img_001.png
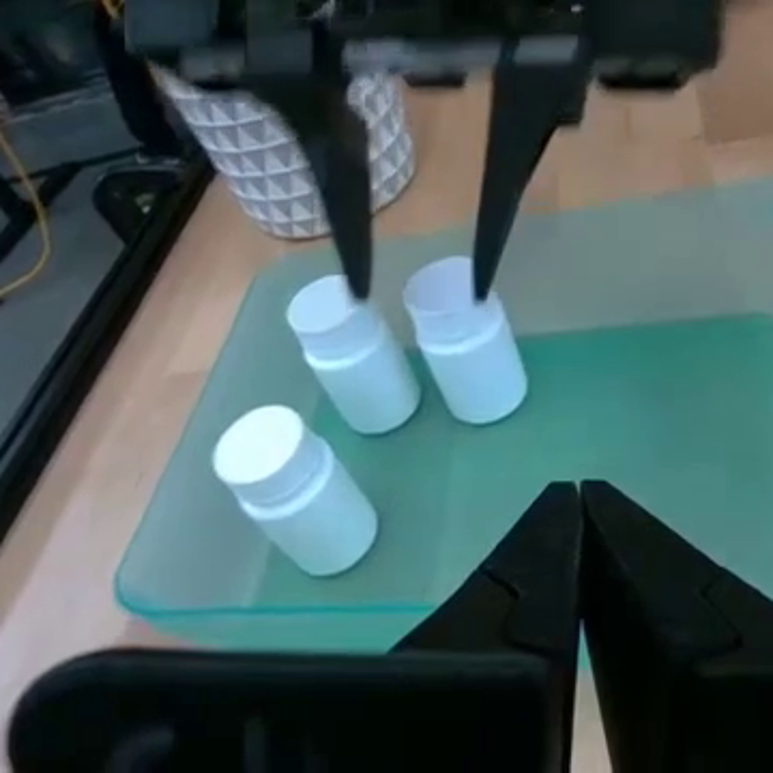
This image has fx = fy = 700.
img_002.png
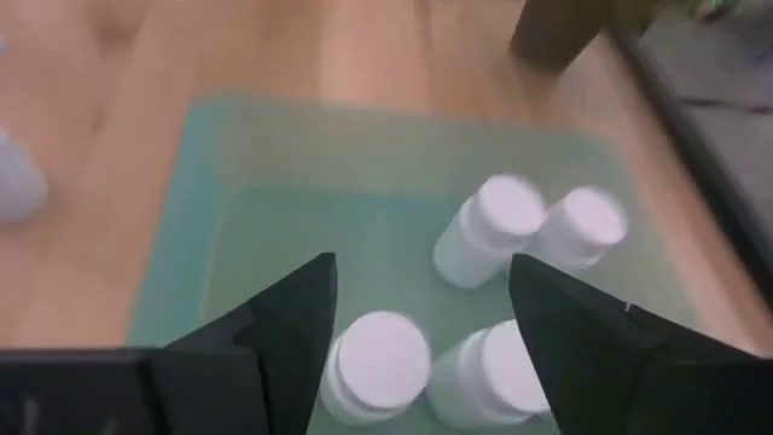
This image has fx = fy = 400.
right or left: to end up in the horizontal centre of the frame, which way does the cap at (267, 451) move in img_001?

Right.

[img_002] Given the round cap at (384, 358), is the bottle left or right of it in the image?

Right.

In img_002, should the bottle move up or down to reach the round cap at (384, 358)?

Down.

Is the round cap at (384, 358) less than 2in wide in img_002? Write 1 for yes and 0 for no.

1

